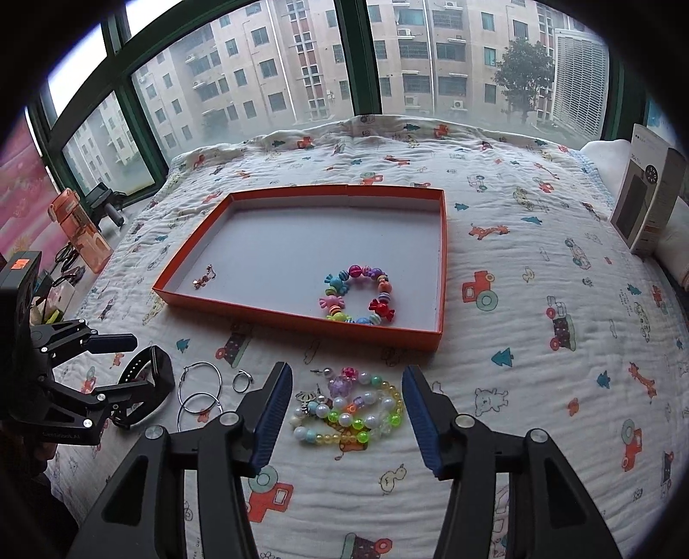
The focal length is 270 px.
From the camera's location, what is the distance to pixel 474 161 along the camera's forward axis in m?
0.360

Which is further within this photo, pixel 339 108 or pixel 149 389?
pixel 339 108

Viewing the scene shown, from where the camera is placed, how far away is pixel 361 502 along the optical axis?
0.128m

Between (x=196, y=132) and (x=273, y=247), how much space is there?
20.81 inches

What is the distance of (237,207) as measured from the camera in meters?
0.364

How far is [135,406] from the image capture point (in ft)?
0.585

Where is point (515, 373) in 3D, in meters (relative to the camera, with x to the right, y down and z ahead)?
(0.126, 0.056, 0.163)

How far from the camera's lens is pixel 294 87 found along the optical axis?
16.66 inches

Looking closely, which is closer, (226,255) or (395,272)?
(395,272)

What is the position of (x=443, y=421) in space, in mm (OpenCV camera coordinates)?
(32, 40, 75)

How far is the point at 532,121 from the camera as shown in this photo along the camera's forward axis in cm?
37.3

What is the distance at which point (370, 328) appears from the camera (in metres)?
0.176

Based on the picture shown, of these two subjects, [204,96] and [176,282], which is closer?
[176,282]

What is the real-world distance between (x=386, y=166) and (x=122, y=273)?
482mm

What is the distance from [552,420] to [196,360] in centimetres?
30.0

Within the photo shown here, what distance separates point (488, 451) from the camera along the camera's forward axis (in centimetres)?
5.9

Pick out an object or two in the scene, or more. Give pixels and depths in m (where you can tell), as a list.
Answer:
- gold chain (204, 279)
- colourful bead bracelet (357, 301)
- grey box (650, 201)
- pale bead bracelet (349, 410)
- black wristband (164, 371): 0.192 m
- ring (241, 382)

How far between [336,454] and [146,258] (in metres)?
0.418
